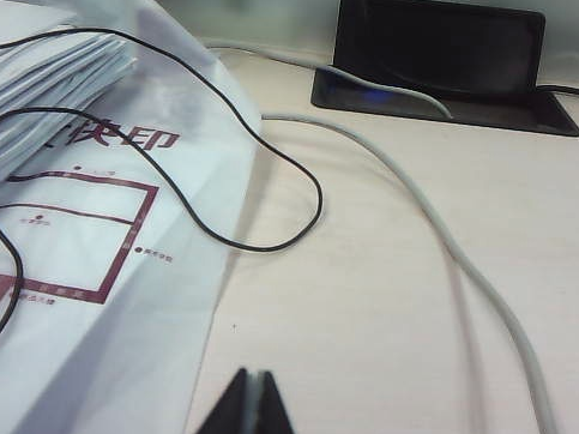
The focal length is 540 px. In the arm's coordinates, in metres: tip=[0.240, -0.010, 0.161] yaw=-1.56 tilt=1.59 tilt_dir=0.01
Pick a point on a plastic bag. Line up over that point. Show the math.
Plastic bag: at (70, 269)
Going straight down, the gripper lands: below the image
Error right in the image ≈ -0.111 m
Error up in the image ≈ 0.161 m
Image right, in the arm's axes = (cos(yaw), sin(yaw)) = (cos(-1.56), sin(-1.56)) = (0.011, -1.000)
Image up, in the arm's axes = (-sin(yaw), cos(yaw)) = (1.000, 0.011)
Move = error right × image right + error up × image up = -0.111 × (0.011, -1.000) + 0.161 × (1.000, 0.011) = (0.160, 0.113) m
Target = tip + move = (0.240, -0.010) + (0.160, 0.113) = (0.400, 0.103) m
Distance to move = √(0.160² + 0.113²) = 0.196 m
Lined up to begin with (within 0.02 m)? 0.196 ≥ 0.02, so no
